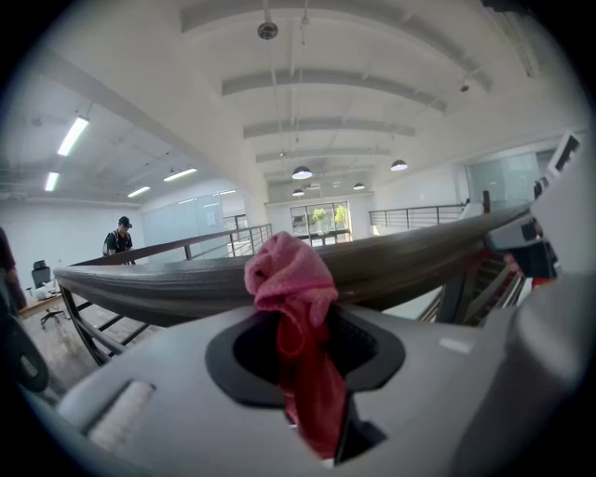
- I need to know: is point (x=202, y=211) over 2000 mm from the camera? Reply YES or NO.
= YES.
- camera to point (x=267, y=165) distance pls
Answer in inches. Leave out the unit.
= 213.1
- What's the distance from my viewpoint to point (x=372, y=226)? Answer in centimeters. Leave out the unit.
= 743.3
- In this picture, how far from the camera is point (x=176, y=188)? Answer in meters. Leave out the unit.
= 4.191
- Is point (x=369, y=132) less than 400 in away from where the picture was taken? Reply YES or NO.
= YES.
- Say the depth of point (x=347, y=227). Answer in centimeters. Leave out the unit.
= 772.2
